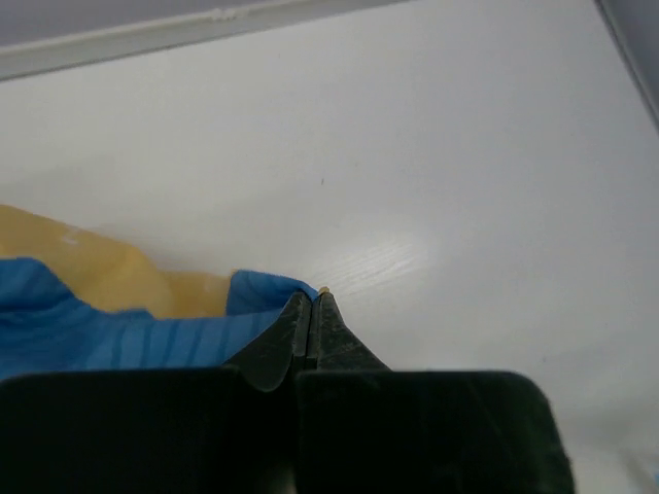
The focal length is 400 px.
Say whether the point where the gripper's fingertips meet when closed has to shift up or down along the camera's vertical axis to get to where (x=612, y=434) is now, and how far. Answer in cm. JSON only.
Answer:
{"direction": "down", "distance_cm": 17.9}

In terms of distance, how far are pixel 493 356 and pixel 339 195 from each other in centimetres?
23.2

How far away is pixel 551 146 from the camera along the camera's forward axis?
1.584ft

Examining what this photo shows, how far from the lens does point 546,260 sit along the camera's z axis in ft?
1.475

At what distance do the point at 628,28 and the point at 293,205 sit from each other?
0.547m

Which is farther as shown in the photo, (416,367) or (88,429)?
(416,367)

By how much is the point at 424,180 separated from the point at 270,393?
0.422m

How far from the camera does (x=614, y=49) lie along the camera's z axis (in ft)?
1.749

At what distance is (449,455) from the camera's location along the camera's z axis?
3.0 cm

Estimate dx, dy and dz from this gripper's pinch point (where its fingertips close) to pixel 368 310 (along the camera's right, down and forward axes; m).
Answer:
(0.042, 0.043, 0.253)

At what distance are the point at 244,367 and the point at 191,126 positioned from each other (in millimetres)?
389

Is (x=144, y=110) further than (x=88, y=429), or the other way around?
(x=144, y=110)

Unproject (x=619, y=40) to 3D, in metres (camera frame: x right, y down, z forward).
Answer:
(0.398, -0.290, 0.551)

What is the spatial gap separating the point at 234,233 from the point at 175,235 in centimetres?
5.5

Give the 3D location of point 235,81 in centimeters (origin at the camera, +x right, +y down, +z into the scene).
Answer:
(-10.4, -18.1, 43.1)

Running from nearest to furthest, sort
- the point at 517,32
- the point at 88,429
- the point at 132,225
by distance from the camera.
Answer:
the point at 88,429, the point at 132,225, the point at 517,32

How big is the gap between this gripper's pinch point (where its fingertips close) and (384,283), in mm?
269

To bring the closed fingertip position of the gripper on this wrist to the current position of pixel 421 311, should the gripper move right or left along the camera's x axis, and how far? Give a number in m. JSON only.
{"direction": "right", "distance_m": 0.098}

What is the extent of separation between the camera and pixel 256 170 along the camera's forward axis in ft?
1.358

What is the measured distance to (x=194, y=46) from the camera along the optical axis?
1.416 feet

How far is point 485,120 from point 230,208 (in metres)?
0.313

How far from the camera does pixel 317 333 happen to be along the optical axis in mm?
99

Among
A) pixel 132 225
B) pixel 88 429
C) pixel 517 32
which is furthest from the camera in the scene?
pixel 517 32

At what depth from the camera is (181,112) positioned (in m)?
0.413

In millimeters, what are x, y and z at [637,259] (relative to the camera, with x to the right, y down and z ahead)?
(363, 11, 472)

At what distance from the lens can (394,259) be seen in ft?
1.374

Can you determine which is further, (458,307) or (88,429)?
(458,307)
